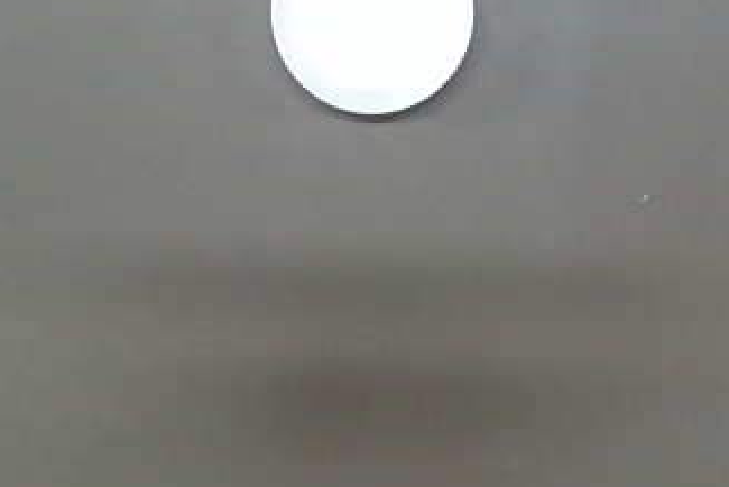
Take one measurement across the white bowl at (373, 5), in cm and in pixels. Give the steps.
Real size ≈ 12.3 cm
Opposite edges: (272, 11), (472, 11)
Size in pixels = 472 − 272 = 200 px
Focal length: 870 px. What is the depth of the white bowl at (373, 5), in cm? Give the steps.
Depth = focal length × real size / size in pixels = 870 × 12.3 / 200 = 53.5 cm
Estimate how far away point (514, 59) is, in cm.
55.1
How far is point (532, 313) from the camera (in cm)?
57.6
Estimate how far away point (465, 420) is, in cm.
58.7
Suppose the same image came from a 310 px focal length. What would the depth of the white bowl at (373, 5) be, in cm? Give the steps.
Depth = focal length × real size / size in pixels = 310 × 12.3 / 200 = 19.1 cm
